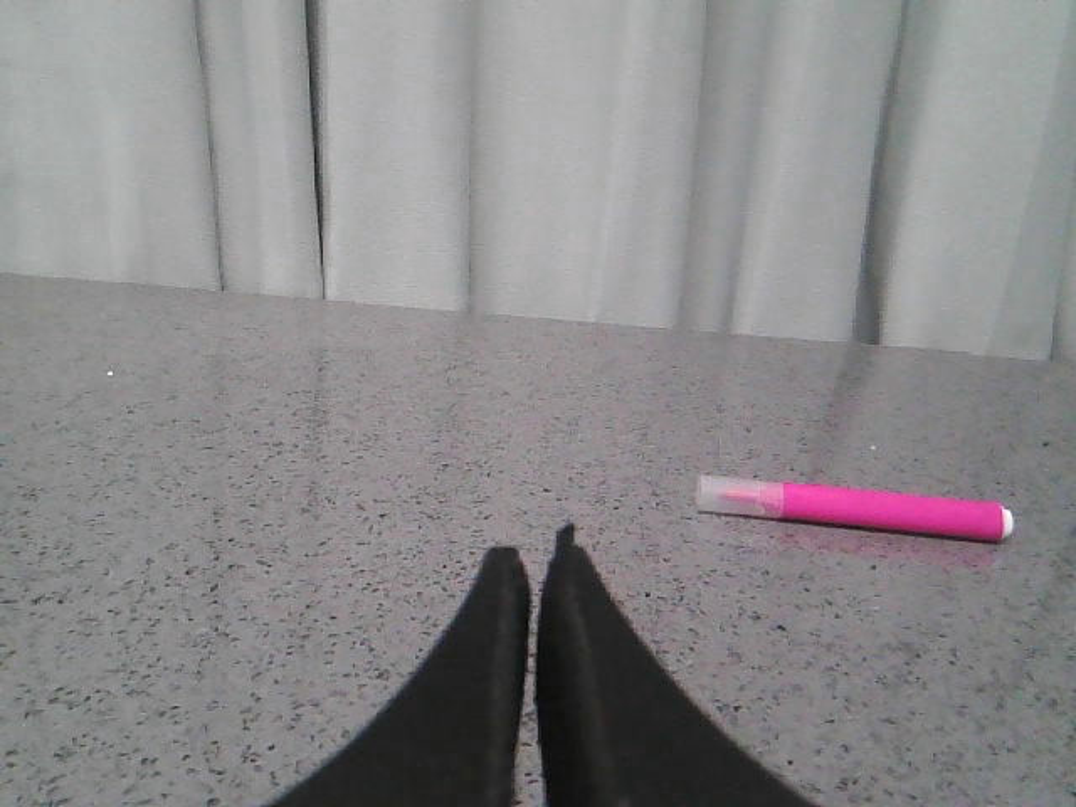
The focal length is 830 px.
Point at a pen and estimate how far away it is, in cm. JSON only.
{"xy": [723, 495], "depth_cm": 35.4}
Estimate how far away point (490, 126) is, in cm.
60.3
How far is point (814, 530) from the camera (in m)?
0.352
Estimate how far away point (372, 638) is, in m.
0.261
